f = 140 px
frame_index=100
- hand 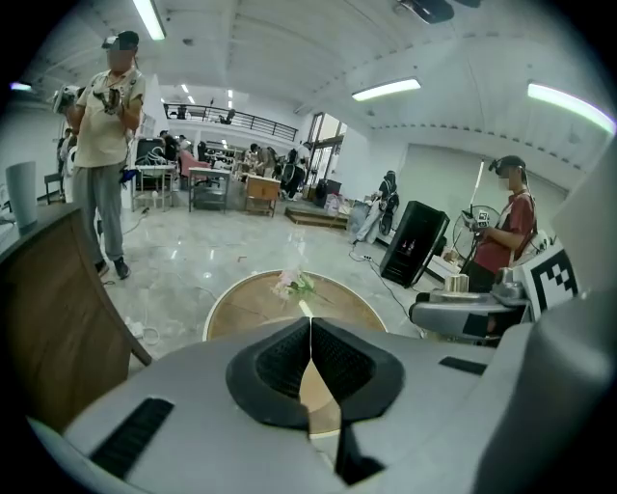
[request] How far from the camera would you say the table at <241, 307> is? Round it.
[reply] ~0.5 meters
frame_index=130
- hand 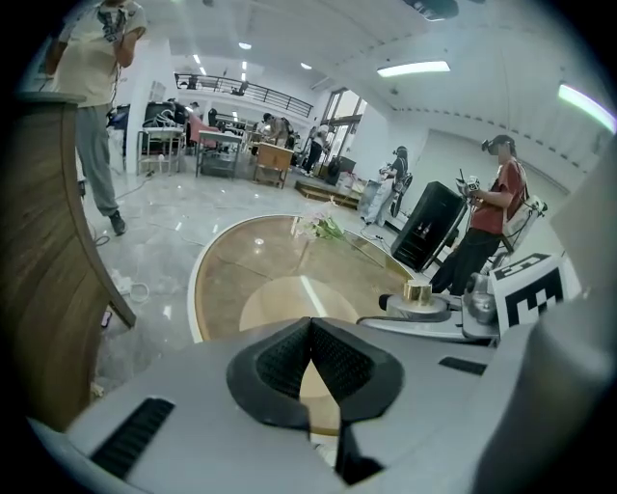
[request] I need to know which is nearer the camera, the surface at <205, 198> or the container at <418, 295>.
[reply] The container at <418, 295>
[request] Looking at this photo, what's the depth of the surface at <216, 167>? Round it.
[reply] ~2.2 meters
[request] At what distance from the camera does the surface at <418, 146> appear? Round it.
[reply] ~2.4 meters
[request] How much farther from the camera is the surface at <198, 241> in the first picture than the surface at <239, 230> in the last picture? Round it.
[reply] 1.1 meters
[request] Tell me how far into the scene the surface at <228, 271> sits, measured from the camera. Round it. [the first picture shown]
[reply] ~1.2 meters
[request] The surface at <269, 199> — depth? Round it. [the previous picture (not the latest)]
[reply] ~2.7 meters
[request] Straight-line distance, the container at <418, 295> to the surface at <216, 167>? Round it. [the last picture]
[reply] ~3.0 meters
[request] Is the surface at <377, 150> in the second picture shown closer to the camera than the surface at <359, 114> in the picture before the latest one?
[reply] No
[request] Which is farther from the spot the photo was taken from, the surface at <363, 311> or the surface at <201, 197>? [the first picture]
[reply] The surface at <201, 197>
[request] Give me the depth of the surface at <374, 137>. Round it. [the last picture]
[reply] ~3.3 meters
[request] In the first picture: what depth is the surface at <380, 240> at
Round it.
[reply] ~3.3 meters
